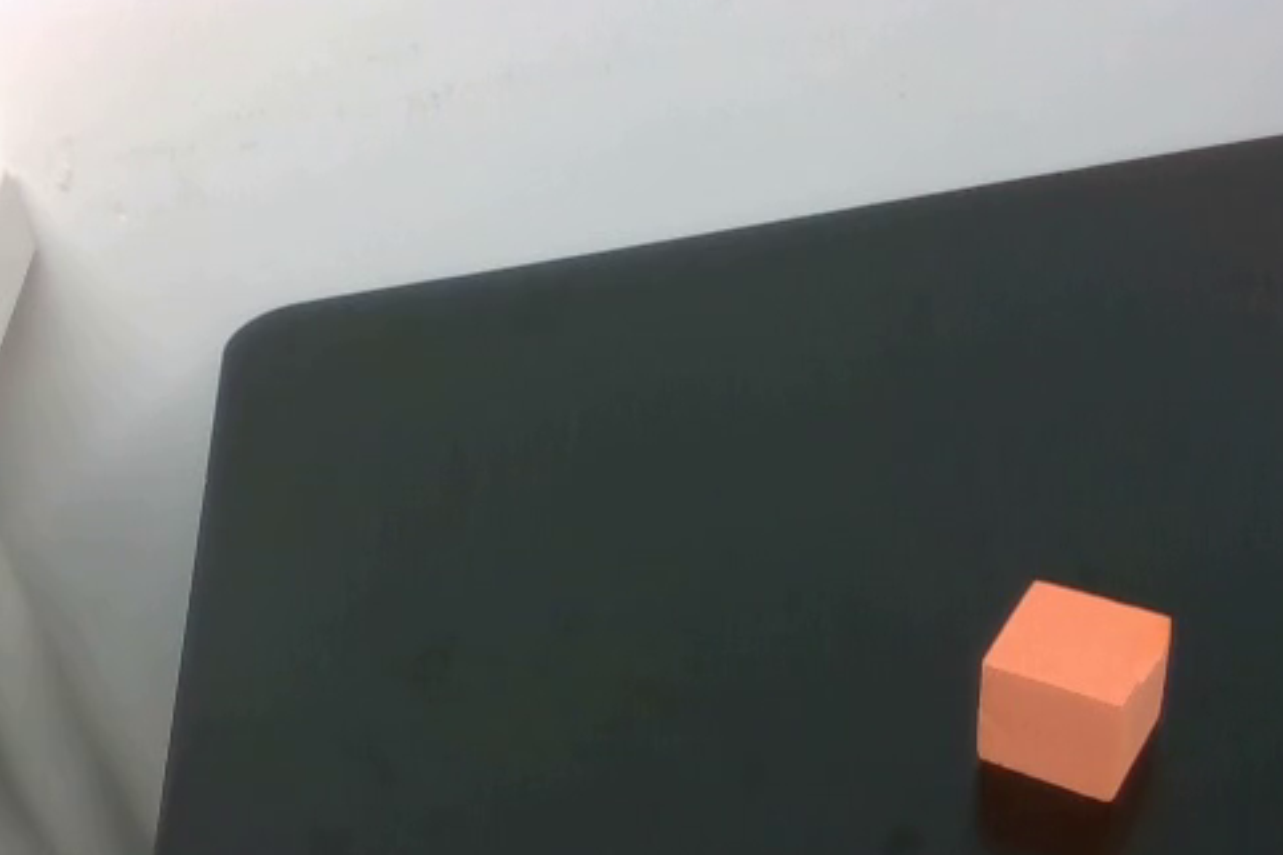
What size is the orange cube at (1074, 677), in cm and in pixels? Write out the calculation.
Actual span ~ 5.4 cm
Edges: (1045, 783), (1096, 598)
Apparent span = sqrt((1096 - 1045)**2 + (783 - 598)**2) = 192 px
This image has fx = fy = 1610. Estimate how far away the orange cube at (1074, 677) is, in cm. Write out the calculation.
Depth = focal length * actual span / apparent span = 1610 * 5.4 / 192 = 45.3 cm
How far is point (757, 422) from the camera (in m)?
0.613
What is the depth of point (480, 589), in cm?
56.1
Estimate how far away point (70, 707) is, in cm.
86.6
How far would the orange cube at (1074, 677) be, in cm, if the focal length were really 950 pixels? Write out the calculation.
Depth = focal length * actual span / apparent span = 950 * 5.4 / 192 = 26.7 cm
